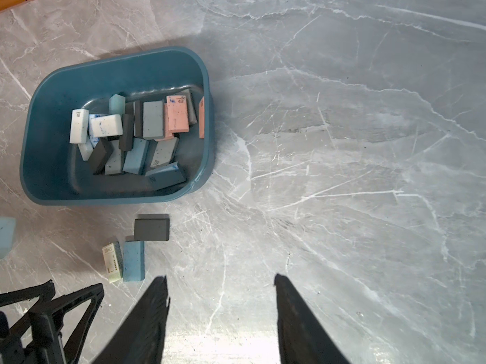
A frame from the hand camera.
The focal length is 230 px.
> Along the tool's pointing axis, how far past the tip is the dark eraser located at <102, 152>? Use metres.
0.216 m
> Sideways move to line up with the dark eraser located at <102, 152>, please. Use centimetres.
16.0 cm left
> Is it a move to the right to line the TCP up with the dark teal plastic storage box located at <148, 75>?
no
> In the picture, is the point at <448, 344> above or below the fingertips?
below
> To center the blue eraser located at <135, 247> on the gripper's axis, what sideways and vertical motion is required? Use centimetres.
11.0 cm left, then 13.7 cm down
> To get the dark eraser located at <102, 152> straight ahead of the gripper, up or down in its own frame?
down
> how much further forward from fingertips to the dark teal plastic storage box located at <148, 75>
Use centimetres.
25.9 cm
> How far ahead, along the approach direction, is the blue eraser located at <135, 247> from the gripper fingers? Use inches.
5.9 in
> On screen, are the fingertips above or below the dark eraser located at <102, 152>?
below
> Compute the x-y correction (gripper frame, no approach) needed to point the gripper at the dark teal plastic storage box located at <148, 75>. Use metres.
0.099 m left, then 0.039 m up
